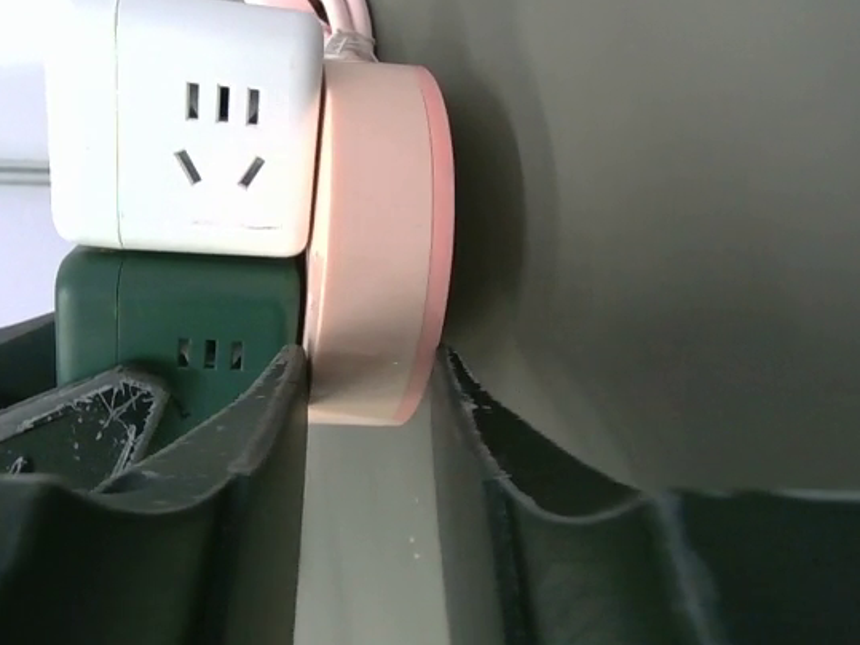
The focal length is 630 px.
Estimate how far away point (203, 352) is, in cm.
15.5
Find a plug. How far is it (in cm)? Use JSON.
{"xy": [184, 99], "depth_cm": 13.8}
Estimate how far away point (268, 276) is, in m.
0.155
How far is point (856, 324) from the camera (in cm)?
9.0
